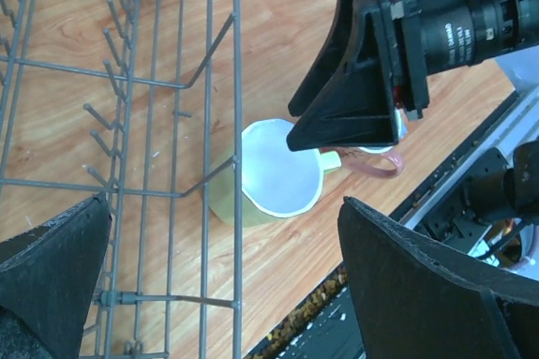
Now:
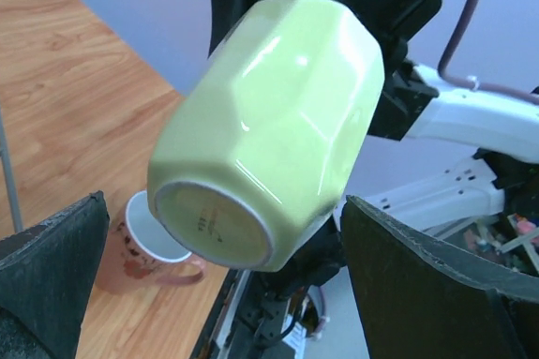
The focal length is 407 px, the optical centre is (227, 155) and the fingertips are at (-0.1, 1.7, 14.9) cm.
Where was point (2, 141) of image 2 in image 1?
[236, 6]
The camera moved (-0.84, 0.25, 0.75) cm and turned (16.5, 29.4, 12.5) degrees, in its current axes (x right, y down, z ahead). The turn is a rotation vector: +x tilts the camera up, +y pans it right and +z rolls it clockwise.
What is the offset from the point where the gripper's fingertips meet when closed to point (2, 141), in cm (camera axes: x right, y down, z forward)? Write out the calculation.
In image 1: (236, 6)
Lens distortion: small, but the parallax is too slight for a reliable depth
Depth ≈ 26.5 cm
Right of the camera ≈ -14.8 cm
Down from the camera ≈ -1.0 cm
Offset = (right, down, depth) - fingertips = (-14.8, -1.0, 26.5) - (-0.1, 1.7, 14.9) = (-14.7, -2.7, 11.6) cm
If I closed now, would that point be between the fingertips? no
